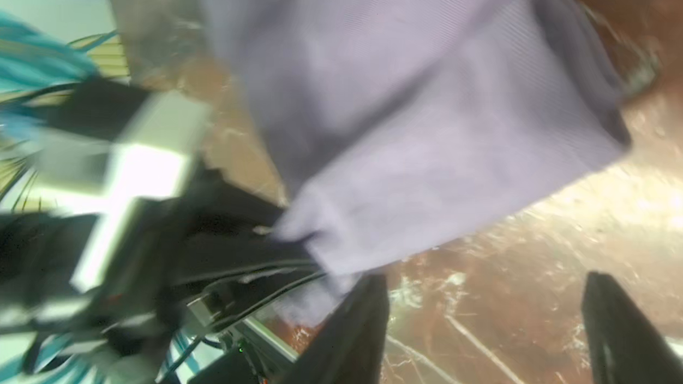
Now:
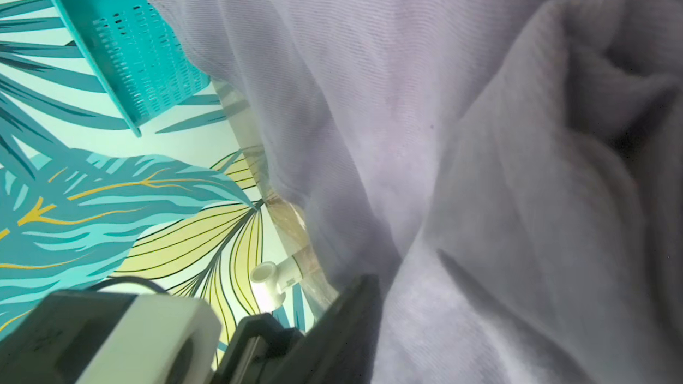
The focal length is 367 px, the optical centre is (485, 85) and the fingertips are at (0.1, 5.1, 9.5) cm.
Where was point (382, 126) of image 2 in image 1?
[348, 15]
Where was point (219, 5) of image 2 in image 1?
out of view
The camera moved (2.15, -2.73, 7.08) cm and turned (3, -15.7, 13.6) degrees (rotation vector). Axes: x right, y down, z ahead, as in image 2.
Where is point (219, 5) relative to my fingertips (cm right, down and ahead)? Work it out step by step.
In image 1: out of view, so can't triangulate
Depth by eye ~ 20.7 cm
Right of the camera ~ -15.0 cm
Down from the camera ~ -4.2 cm
Offset = (right, down, depth) - fingertips = (-15.0, -4.2, 20.7) - (0.1, 5.1, 9.5) = (-15.1, -9.3, 11.2) cm
Between the fingers? no
